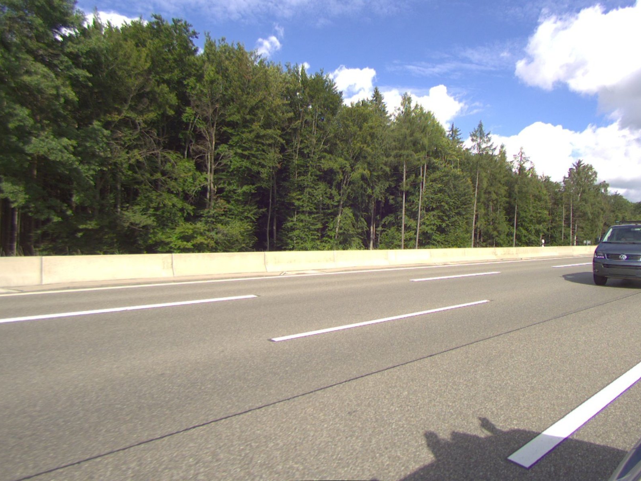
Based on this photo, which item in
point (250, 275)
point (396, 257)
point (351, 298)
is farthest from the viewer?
point (396, 257)

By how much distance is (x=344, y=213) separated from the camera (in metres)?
55.3

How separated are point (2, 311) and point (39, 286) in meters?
3.49

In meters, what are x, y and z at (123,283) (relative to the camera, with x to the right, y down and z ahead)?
(-5.77, 1.20, 11.98)

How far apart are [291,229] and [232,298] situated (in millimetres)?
44482

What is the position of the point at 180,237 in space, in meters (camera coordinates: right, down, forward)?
(-12.42, -0.28, 35.98)

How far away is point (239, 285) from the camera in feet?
38.9

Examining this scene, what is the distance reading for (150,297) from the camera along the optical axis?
963 cm

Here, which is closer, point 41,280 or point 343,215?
point 41,280

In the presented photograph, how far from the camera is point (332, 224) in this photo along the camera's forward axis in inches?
2168

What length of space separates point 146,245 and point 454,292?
1187 inches

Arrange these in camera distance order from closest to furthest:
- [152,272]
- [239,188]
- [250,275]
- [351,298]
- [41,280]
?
[351,298]
[41,280]
[152,272]
[250,275]
[239,188]

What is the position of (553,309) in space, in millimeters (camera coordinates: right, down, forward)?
(4796, 1358, 7984)

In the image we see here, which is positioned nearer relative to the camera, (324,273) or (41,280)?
(41,280)

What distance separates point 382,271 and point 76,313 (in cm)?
1123

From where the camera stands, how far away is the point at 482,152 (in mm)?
74463

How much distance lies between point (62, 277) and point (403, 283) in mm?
9992

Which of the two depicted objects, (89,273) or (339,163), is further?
(339,163)

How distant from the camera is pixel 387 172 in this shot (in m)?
68.1

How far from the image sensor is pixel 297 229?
51716 mm

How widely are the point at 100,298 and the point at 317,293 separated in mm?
5021

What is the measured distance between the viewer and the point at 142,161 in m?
35.8

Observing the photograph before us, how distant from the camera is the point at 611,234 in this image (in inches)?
512
